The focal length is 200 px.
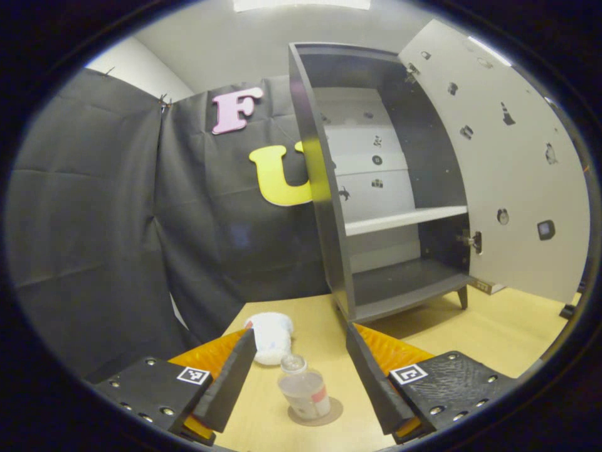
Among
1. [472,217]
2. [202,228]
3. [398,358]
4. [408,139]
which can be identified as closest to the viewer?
[398,358]

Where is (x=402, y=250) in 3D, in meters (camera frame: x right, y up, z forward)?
(0.448, -0.123, 0.798)

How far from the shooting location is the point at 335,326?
65.8cm

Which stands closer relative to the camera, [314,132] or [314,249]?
[314,132]

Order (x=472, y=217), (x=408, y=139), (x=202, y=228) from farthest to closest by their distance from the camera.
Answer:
(x=202, y=228)
(x=408, y=139)
(x=472, y=217)

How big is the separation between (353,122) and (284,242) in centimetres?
73.0

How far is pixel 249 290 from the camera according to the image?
39.30 inches

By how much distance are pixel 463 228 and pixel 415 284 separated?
0.270 metres

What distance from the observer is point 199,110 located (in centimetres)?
98.6

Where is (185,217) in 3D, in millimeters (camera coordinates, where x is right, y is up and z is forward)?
(-627, 55, 956)

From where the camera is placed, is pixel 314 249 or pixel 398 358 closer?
pixel 398 358

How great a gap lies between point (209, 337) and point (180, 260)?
0.581 meters

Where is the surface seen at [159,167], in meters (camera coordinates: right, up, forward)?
(-0.848, 0.401, 0.937)

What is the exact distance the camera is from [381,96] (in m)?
0.748

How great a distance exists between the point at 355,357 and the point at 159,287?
104.7cm

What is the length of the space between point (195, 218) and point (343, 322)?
0.906 m

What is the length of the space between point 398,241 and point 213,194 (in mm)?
941

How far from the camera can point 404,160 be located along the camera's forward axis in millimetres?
786

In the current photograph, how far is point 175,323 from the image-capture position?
79.0cm

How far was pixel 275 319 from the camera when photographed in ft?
1.802

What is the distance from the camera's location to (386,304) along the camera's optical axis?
48.4 cm

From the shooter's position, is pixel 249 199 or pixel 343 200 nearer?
pixel 343 200

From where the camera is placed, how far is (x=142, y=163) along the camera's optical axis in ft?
2.640
